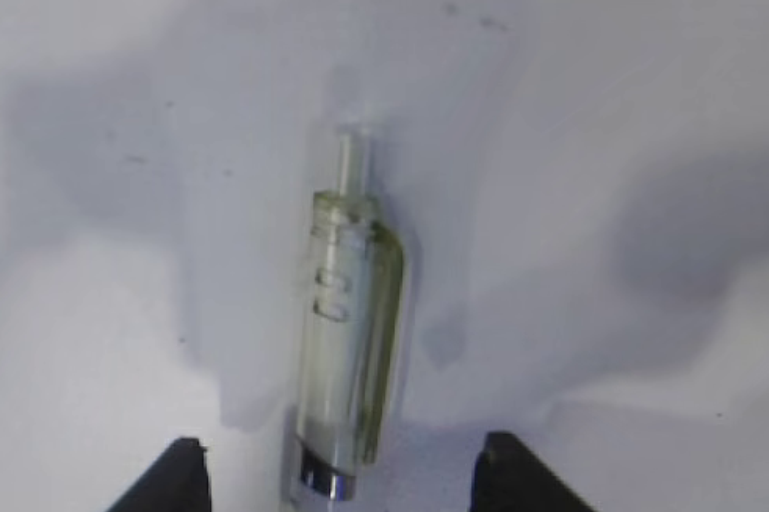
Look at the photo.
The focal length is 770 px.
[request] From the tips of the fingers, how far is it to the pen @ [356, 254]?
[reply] 32 millimeters
